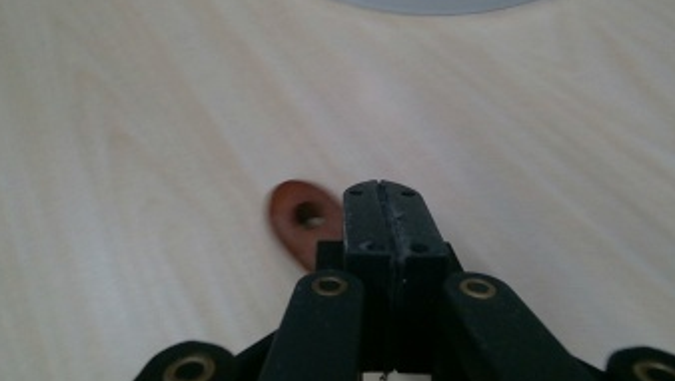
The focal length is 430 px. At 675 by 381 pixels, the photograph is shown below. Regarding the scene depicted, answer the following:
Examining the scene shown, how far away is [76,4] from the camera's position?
0.215 meters

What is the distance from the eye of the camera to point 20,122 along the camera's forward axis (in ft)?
0.614

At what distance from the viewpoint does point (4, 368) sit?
143 mm

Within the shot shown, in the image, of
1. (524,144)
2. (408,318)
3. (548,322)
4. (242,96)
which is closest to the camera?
(408,318)

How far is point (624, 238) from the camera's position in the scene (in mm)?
141

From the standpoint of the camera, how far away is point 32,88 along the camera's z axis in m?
0.195

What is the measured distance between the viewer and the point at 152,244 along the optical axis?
0.156m

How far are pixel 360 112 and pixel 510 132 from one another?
2.23 inches

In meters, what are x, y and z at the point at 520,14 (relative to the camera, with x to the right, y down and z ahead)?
(0.078, -0.075, 0.184)

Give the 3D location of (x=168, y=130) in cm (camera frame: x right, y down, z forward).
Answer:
(-6.9, -2.5, 17.7)

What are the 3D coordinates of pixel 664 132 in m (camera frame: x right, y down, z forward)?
(0.117, -0.021, 0.155)

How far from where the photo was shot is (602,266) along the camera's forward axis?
13.8 cm

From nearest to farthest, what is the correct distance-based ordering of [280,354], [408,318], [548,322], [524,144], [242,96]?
[280,354]
[408,318]
[548,322]
[524,144]
[242,96]

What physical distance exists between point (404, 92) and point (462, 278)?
0.369 ft

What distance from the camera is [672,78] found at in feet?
0.536

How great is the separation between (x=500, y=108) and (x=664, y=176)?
0.059 metres

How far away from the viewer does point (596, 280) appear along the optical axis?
13.6cm

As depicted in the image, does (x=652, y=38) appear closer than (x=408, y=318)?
No

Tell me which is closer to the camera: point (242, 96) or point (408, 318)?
point (408, 318)

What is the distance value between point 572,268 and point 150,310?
0.139 meters

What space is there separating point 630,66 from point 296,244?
0.476 ft

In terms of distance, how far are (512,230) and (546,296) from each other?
2.3 cm

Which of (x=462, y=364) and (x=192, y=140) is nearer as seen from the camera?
(x=462, y=364)
